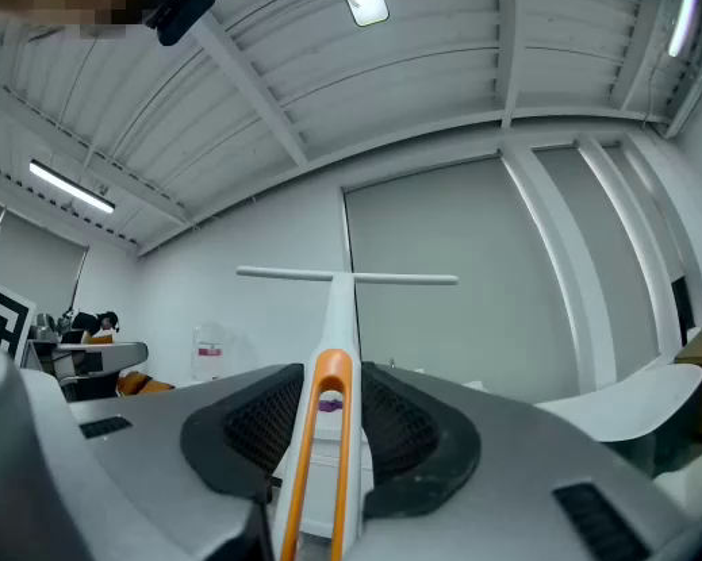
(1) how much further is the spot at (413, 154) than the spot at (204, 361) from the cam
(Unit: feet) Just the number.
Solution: 0.8
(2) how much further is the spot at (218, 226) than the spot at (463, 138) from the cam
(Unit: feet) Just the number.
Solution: 2.3
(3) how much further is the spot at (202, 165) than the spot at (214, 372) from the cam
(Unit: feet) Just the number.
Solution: 0.8
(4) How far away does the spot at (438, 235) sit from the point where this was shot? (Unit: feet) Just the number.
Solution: 4.7
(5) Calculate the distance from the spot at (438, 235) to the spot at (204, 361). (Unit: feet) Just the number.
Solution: 6.5
